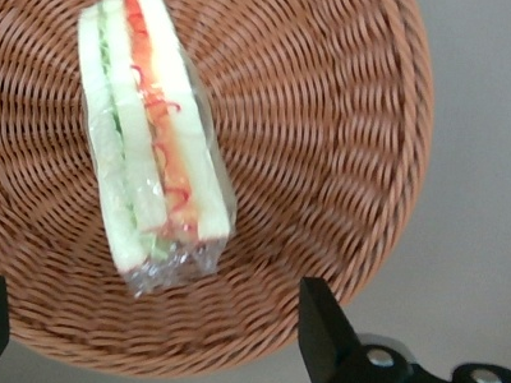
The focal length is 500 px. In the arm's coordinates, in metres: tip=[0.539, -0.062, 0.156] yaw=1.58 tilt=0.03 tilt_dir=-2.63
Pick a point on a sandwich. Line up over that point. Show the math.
Sandwich: pixel (152, 146)
Where the gripper would land: (162, 253)
Gap right in the image ≈ -0.005 m
Gap up in the image ≈ 0.038 m
Image right, in the arm's axes = (cos(yaw), sin(yaw)) = (cos(1.58), sin(1.58)) = (-0.009, 1.000)
Image up, in the arm's axes = (-sin(yaw), cos(yaw)) = (-1.000, -0.009)
Move = gap right × image right + gap up × image up = -0.005 × (-0.009, 1.000) + 0.038 × (-1.000, -0.009) = (-0.038, -0.005) m
Goal = tip + move = (0.539, -0.062) + (-0.038, -0.005) = (0.501, -0.067) m
Length of the move = √((-0.038)² + (-0.005)²) = 0.038 m
Lined up before moving (within 0.02 m)? 0.038 ≥ 0.02, so no
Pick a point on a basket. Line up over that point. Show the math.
Basket: pixel (318, 5)
Where the gripper would land: (162, 253)
Gap right in the image ≈ 0.083 m
Gap up in the image ≈ 0.102 m
Image right, in the arm's axes = (cos(yaw), sin(yaw)) = (cos(1.58), sin(1.58)) = (-0.009, 1.000)
Image up, in the arm's axes = (-sin(yaw), cos(yaw)) = (-1.000, -0.009)
Move = gap right × image right + gap up × image up = 0.083 × (-0.009, 1.000) + 0.102 × (-1.000, -0.009) = (-0.103, 0.082) m
Goal = tip + move = (0.539, -0.062) + (-0.103, 0.082) = (0.436, 0.020) m
Length of the move = √((-0.103)² + 0.082²) = 0.132 m
Lined up before moving (within 0.02 m)? 0.132 ≥ 0.02, so no
